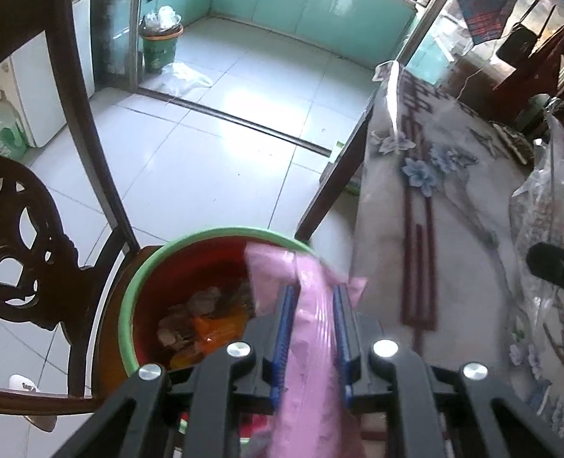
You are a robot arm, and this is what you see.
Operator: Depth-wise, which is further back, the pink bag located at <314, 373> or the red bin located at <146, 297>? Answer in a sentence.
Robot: The more distant is the red bin.
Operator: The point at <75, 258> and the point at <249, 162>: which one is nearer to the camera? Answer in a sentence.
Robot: The point at <75, 258> is closest.
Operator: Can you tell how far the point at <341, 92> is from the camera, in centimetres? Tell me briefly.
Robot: Looks like 185.1 cm.
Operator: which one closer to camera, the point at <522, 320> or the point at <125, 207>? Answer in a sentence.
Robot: That's the point at <522, 320>.
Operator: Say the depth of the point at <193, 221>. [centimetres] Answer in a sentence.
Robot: I'd estimate 107.0 cm.
